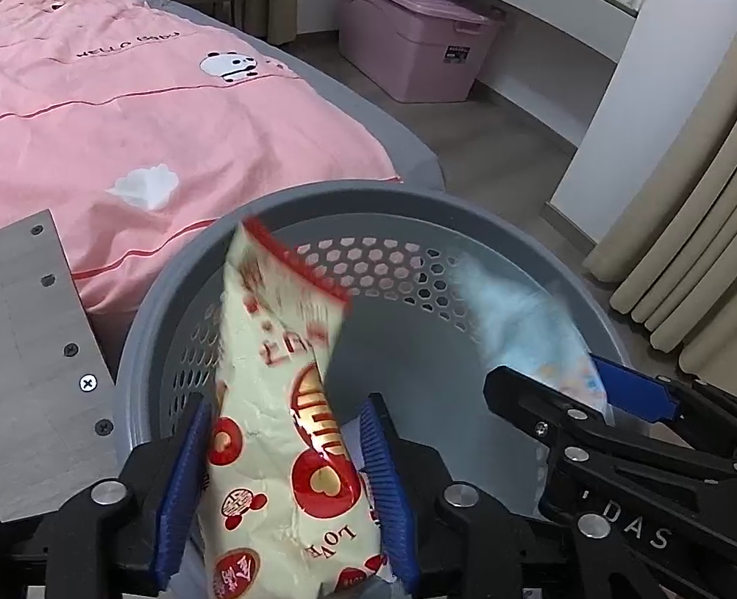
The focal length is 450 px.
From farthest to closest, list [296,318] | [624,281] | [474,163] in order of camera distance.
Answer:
1. [474,163]
2. [624,281]
3. [296,318]

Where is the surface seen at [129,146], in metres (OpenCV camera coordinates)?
(-0.235, -0.157, 0.393)

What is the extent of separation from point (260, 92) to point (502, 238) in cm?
42.2

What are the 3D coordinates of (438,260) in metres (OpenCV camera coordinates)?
(0.047, -0.025, 0.296)

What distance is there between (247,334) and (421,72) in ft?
5.99

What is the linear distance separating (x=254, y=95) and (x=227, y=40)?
242mm

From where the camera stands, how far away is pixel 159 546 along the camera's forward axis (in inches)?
2.41

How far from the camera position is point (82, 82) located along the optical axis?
1.494 feet

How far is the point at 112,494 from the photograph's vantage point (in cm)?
6.6

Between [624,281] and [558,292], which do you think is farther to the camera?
[624,281]

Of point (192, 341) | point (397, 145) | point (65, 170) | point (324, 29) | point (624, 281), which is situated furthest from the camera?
point (324, 29)

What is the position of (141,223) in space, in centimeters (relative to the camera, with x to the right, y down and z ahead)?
(-19.9, -6.9, 36.2)

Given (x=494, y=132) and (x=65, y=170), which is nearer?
(x=65, y=170)

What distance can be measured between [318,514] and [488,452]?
10.37 inches

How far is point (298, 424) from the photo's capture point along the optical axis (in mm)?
99

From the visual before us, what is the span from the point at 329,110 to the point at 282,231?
0.38 meters

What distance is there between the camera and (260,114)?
0.51 meters

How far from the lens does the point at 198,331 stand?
218mm

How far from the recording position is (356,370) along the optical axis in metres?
0.38

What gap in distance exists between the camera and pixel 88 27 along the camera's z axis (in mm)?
664

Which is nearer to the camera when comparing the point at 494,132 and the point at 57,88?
the point at 57,88

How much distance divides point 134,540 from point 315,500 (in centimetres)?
4.0

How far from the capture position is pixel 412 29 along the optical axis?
1511 millimetres
